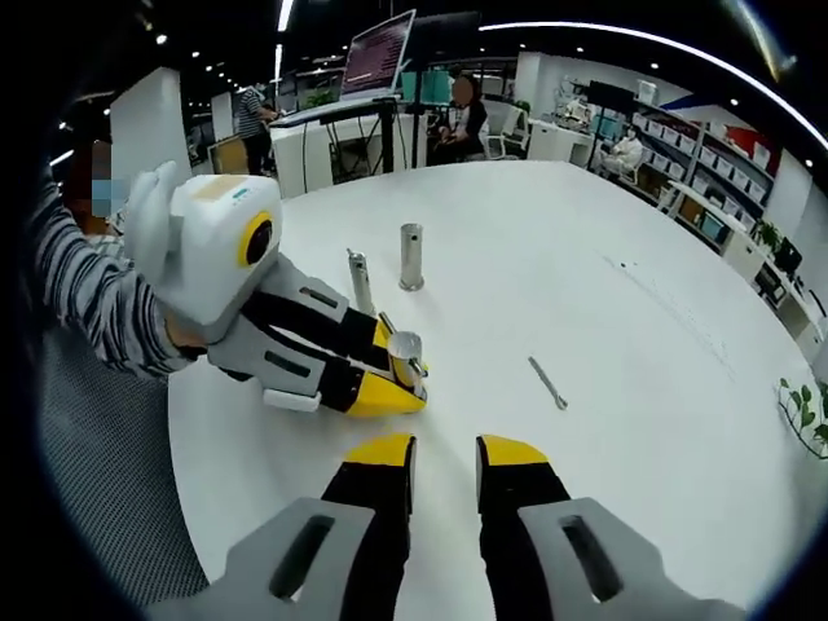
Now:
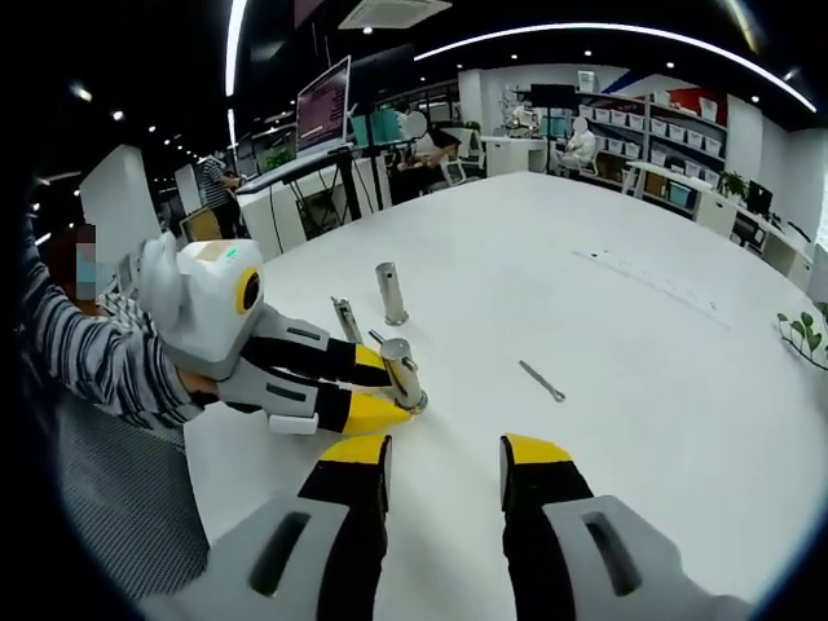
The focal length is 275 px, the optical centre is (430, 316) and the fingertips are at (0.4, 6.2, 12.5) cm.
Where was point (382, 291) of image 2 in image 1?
[403, 252]
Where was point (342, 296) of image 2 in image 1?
[359, 251]
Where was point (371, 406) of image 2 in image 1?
[384, 393]
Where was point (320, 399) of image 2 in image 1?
[325, 375]
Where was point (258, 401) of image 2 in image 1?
[253, 371]
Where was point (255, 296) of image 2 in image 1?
[265, 248]
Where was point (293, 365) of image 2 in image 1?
[300, 330]
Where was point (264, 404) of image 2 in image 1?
[260, 374]
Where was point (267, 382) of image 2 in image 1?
[267, 348]
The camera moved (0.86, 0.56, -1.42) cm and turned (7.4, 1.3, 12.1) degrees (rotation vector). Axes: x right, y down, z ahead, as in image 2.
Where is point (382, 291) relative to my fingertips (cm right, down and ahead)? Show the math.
Same point in image 1: (403, 252)
Lens distortion: small
Without the rotation = (403, 252) rotated by (-7.4, -1.3, -12.1) degrees = (388, 296)
Parallax in x = 388 - 382 = 6 px, too small to triangulate
Estimated depth: about 26.8 cm
Right of the camera = (x - centre x) * depth / focal length = (382 - 430) * 26.8 / 275 = -4.7 cm
Down from the camera = (y - centre y) * depth / focal length = (291 - 316) * 26.8 / 275 = -2.4 cm
From the fingertips = (right, down, depth) - fingertips = (-4.7, -2.4, 26.8) - (0.4, 6.2, 12.5) = (-5.1, -8.6, 14.3) cm
Between the fingers? no
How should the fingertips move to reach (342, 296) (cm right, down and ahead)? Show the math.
Same point in image 1: (359, 251)
Lens distortion: small
Without the rotation = (359, 251) rotated by (-7.4, -1.3, -12.1) degrees = (345, 304)
Parallax in y = 304 - 296 = 8 px, too small to triangulate
Estimated depth: about 34.6 cm
Right of the camera: about -11.6 cm
Down from the camera: about -2.6 cm
From the fingertips = (right, down, depth) - fingertips = (-11.6, -2.6, 34.6) - (0.4, 6.2, 12.5) = (-12.0, -8.8, 22.1) cm
Between the fingers? no
